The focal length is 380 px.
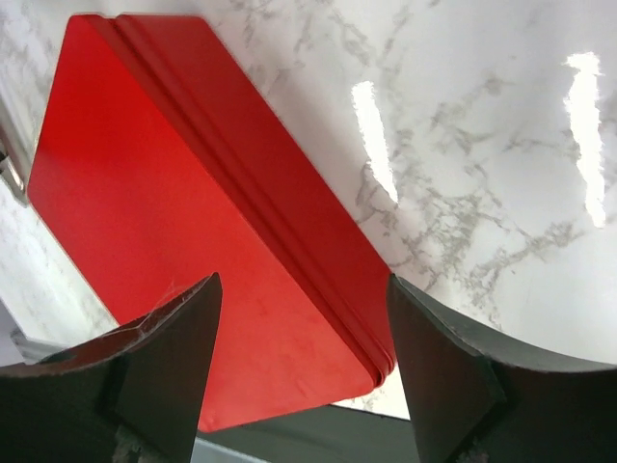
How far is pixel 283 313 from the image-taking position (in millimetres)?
209

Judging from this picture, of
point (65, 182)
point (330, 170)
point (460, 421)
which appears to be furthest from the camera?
point (65, 182)

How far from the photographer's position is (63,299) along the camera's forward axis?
529 millimetres

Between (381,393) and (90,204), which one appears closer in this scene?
(90,204)

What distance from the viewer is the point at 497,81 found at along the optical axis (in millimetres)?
176

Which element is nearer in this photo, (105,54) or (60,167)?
(105,54)

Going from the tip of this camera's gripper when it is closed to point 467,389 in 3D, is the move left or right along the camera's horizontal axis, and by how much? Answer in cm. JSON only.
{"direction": "right", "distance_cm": 3.4}

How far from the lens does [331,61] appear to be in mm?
208

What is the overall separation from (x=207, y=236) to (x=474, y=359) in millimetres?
166

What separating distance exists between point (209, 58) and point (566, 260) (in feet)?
0.746

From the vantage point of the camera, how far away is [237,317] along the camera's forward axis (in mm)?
231

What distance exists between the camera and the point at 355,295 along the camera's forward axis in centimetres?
21.5

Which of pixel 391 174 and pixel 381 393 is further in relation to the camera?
pixel 381 393

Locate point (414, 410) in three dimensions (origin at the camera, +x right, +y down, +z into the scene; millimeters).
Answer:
(32, 54, 113)

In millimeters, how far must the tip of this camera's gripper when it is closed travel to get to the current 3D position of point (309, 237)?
64

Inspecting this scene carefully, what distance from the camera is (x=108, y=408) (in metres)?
0.066

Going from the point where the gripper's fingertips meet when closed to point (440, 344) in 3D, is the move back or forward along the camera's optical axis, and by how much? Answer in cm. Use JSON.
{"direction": "back", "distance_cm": 5.9}

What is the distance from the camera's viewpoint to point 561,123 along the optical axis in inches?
6.74

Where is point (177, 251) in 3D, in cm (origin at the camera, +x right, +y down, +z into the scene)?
(-7.9, 1.1, 23.1)

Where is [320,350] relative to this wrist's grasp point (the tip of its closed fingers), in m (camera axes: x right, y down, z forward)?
(0.010, 0.044, 0.059)

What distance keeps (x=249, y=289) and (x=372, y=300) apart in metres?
0.072

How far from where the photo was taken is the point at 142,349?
7.9 centimetres

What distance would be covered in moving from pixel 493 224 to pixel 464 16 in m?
0.105

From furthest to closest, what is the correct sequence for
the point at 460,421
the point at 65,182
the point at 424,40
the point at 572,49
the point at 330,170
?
1. the point at 65,182
2. the point at 330,170
3. the point at 424,40
4. the point at 572,49
5. the point at 460,421

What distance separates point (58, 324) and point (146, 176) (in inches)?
19.75

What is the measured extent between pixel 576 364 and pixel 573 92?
0.148 m

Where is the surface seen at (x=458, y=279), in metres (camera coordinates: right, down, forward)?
(0.093, 0.028, 0.230)
